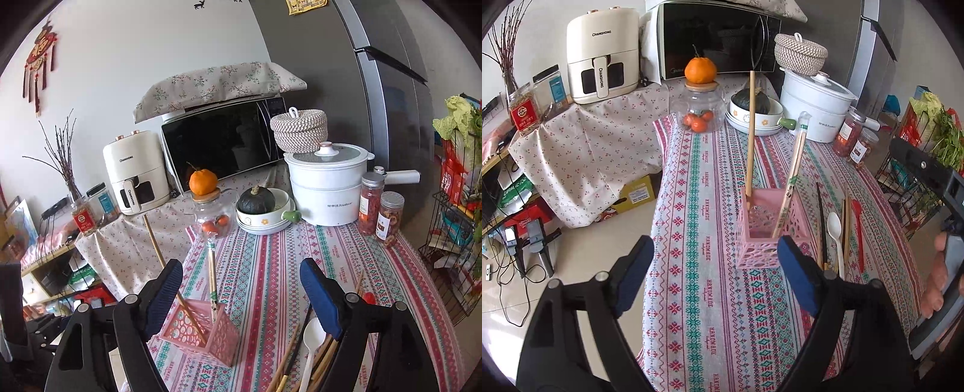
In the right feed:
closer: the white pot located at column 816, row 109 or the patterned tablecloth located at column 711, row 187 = the patterned tablecloth
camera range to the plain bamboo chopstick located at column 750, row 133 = 17.8 cm
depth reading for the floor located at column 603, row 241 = 56.5 cm
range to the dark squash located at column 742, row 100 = 42.8 cm
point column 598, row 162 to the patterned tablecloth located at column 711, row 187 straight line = 42.4 cm
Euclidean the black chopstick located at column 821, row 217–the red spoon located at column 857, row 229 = 9.7 cm
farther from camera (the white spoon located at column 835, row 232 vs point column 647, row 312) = the white spoon located at column 835, row 232
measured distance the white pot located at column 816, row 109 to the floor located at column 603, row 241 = 80.0 cm
